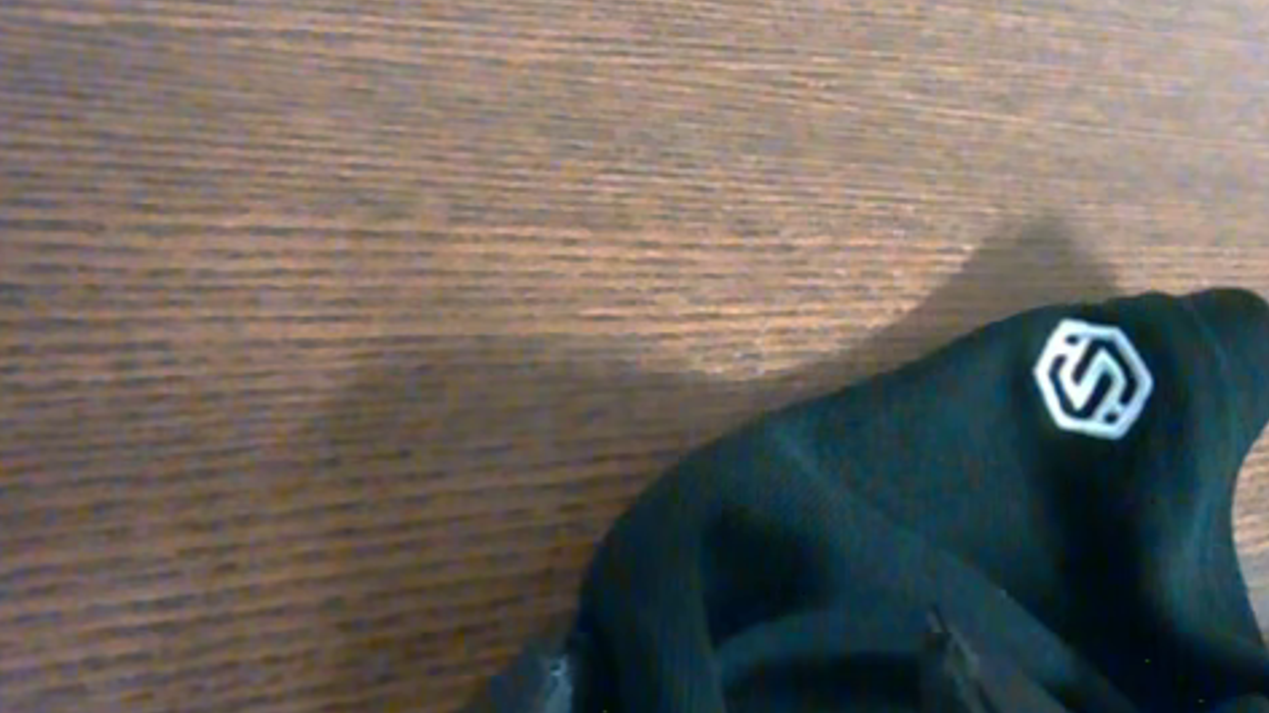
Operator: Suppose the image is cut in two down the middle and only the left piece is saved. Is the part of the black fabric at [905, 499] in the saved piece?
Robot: no
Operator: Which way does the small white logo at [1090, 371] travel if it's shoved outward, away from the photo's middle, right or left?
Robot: right
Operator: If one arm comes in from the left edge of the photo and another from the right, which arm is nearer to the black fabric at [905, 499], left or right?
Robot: right
